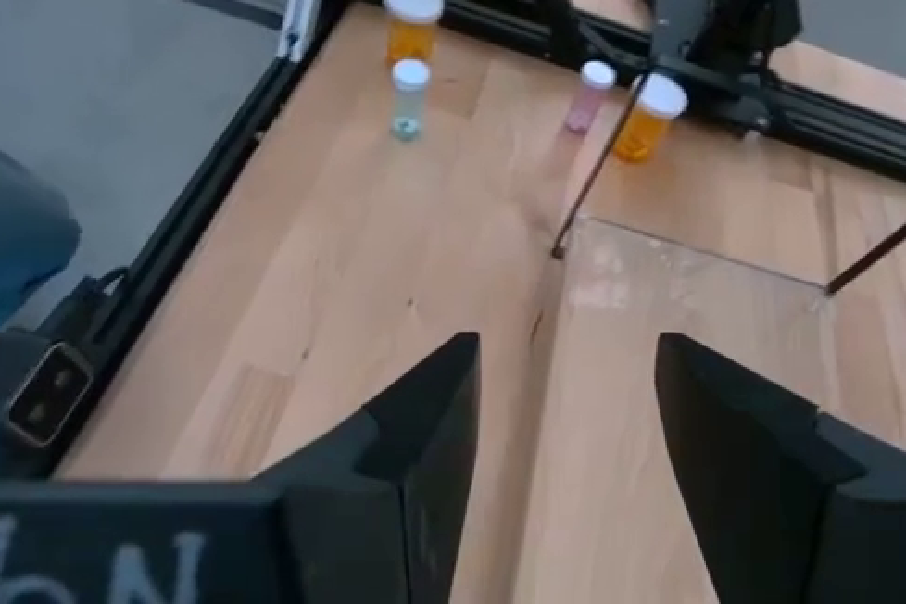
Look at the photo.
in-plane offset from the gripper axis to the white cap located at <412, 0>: 3.6 in to the left and 3.4 in up
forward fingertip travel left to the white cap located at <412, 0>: 16.9 in
